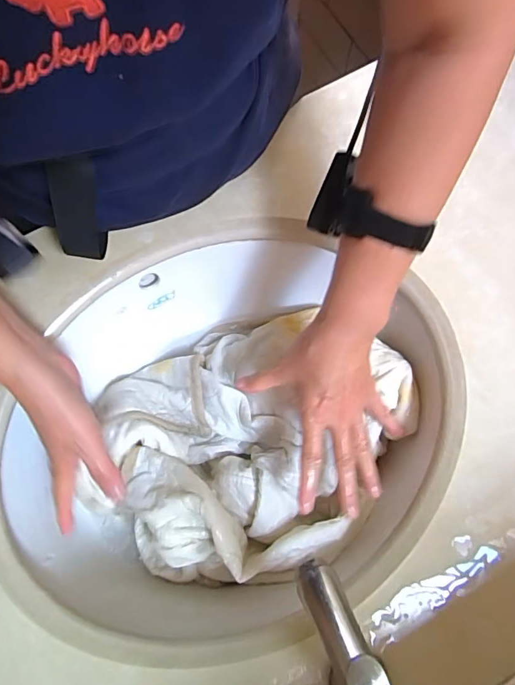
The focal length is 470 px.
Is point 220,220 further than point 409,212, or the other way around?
point 220,220

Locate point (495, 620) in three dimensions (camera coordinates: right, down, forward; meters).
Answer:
(0.193, 0.227, 0.391)

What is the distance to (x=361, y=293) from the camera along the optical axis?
37.6 cm

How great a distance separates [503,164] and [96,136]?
1.319 feet

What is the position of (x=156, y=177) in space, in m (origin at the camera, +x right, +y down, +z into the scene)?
(-0.080, -0.131, 0.375)

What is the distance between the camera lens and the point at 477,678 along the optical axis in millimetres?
376

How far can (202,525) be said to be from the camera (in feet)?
1.523

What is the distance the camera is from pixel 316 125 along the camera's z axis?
1.694ft

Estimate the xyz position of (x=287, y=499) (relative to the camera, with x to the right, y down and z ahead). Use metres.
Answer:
(0.029, 0.156, 0.471)

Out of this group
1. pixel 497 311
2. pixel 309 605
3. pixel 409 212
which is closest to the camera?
pixel 309 605

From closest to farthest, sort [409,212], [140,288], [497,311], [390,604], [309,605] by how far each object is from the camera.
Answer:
[309,605], [409,212], [390,604], [497,311], [140,288]

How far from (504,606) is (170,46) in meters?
0.466

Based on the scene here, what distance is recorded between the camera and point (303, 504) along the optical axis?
1.379 feet

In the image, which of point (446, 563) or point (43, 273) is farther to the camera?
point (43, 273)

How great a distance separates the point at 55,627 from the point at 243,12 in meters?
0.448

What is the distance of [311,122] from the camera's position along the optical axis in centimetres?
51.4

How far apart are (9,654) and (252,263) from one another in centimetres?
41.0

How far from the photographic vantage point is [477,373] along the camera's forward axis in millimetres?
436

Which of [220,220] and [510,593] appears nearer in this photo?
[510,593]

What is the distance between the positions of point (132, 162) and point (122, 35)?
0.114m

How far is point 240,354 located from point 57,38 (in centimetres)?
35.7

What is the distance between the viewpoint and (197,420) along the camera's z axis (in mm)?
514

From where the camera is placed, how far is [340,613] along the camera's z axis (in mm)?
281
